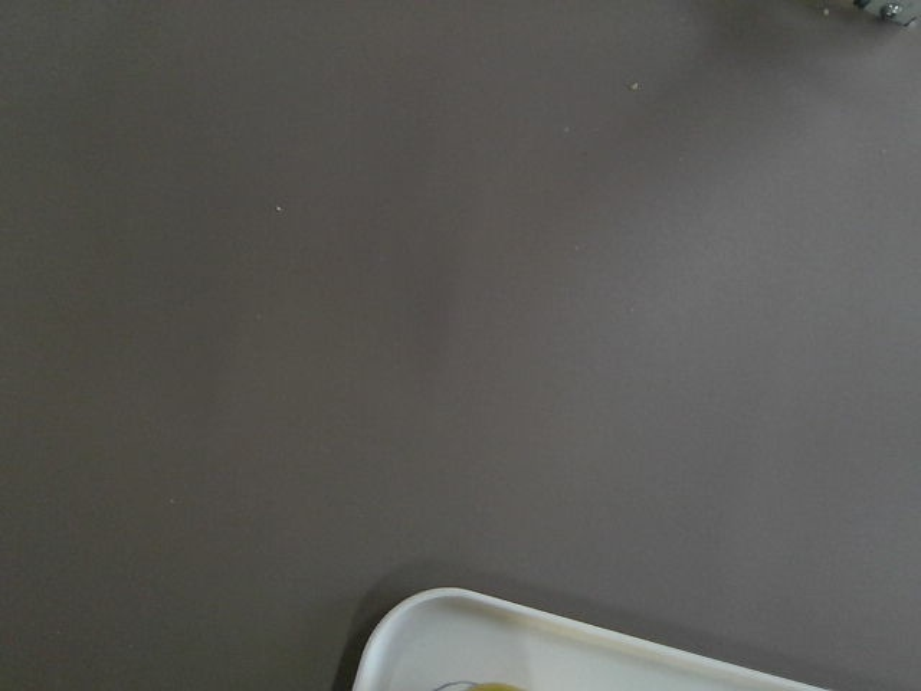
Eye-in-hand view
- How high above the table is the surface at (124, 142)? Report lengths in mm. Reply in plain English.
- It's 0 millimeters up.
